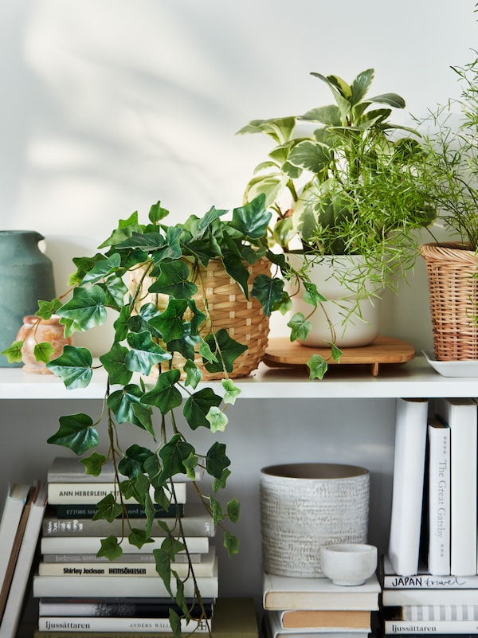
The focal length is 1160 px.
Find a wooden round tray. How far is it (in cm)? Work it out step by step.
Pixel: (348, 356)
Endpoints: (265, 353), (413, 353)
Apparent size = 413 - 265 = 148 px
Real size ~ 19.1 cm
Depth = focal length * real size / apparent size = 1160 * 19.1 / 148 = 149.7 cm
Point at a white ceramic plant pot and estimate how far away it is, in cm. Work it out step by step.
Pixel: (311, 514)
Endpoints: (263, 563), (358, 467)
Apparent size = sqrt((358 - 263)**2 + (563 - 467)**2) = 135 px
Real size ~ 17.8 cm
Depth = focal length * real size / apparent size = 1160 * 17.8 / 135 = 152.9 cm
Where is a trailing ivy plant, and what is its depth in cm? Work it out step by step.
Pixel: (157, 352)
Endpoints: (166, 212), (173, 629)
Apparent size = sqrt((173 - 166)**2 + (629 - 212)**2) = 417 px
Real size ~ 48.1 cm
Depth = focal length * real size / apparent size = 1160 * 48.1 / 417 = 133.8 cm
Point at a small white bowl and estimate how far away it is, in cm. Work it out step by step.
Pixel: (348, 562)
Endpoints: (321, 562), (376, 562)
Apparent size = 376 - 321 = 55 px
Real size ~ 7.0 cm
Depth = focal length * real size / apparent size = 1160 * 7.0 / 55 = 147.6 cm
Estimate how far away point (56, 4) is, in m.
1.614
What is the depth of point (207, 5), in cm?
161.0
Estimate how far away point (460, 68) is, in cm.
160.4
